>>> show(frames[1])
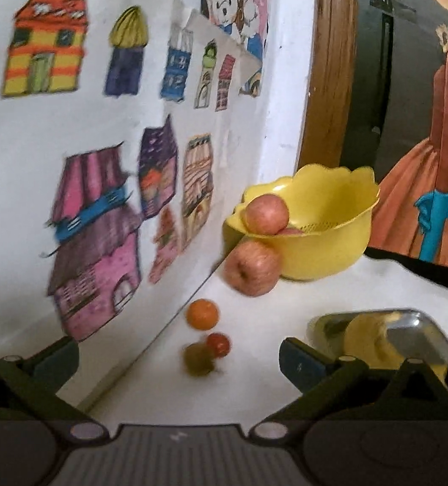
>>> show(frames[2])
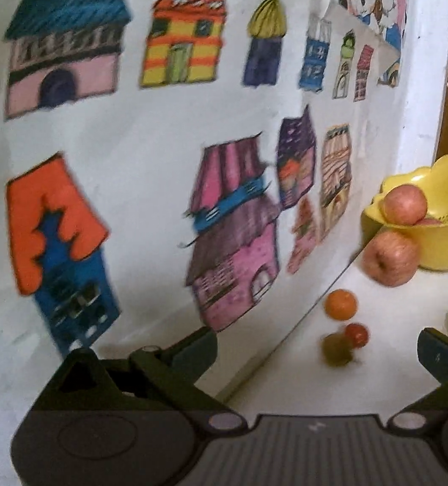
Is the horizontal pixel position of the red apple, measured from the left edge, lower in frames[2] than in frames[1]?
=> no
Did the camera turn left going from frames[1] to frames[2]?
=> yes
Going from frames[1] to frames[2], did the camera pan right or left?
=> left
